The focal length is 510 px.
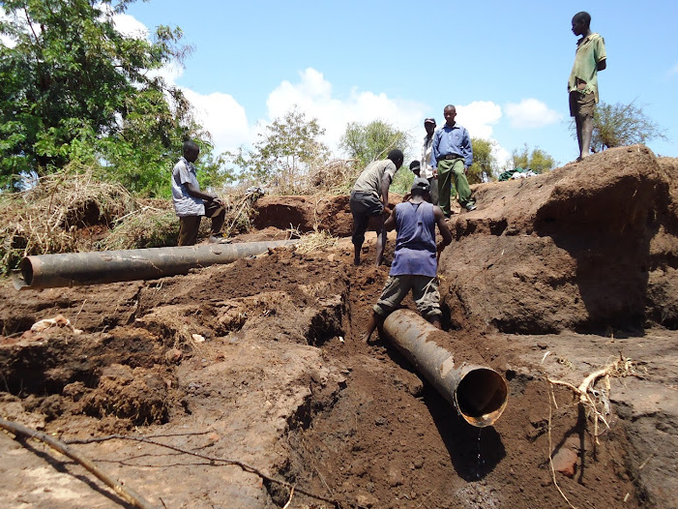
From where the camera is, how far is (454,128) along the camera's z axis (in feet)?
24.0

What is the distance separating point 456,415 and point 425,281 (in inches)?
55.4

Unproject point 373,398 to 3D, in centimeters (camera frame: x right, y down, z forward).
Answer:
(31, 127, 456)

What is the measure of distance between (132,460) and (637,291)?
4551mm

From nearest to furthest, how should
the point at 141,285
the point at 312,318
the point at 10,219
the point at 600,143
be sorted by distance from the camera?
the point at 312,318
the point at 141,285
the point at 10,219
the point at 600,143

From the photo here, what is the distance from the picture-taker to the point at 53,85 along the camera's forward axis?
13.2 m

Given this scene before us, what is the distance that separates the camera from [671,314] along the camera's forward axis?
4.86m

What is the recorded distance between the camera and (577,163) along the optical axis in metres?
5.32

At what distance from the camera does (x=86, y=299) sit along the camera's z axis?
18.4 feet

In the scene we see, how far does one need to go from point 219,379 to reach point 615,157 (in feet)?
13.1

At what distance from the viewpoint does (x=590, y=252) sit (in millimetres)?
4878

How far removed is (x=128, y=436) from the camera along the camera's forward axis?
3.16 m

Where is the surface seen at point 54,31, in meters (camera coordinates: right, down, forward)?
(-7.38, -5.78, 13.14)

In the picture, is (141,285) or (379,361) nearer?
(379,361)

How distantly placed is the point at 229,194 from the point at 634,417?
8.91 metres

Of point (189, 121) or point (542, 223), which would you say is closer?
point (542, 223)

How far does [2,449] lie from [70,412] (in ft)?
1.86

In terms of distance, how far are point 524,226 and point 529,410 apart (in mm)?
2011

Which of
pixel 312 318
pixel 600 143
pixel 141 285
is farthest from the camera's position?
pixel 600 143

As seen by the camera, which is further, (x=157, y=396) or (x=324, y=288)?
(x=324, y=288)

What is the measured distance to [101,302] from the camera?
5.55 meters

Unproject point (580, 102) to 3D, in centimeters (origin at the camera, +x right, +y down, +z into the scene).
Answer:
(271, -171, 577)

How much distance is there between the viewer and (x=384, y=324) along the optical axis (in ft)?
17.7
